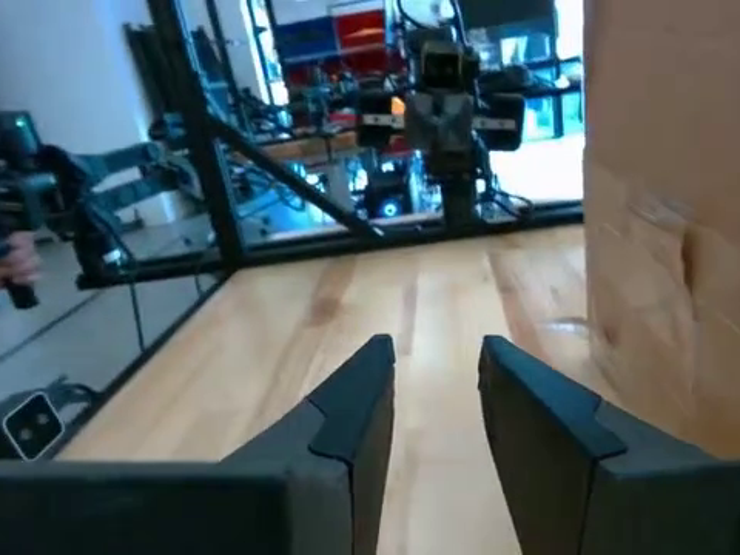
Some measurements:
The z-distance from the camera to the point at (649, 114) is 9.7 inches.
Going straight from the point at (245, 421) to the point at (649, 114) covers 14.4 inches.
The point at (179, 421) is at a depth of 17.5 inches.
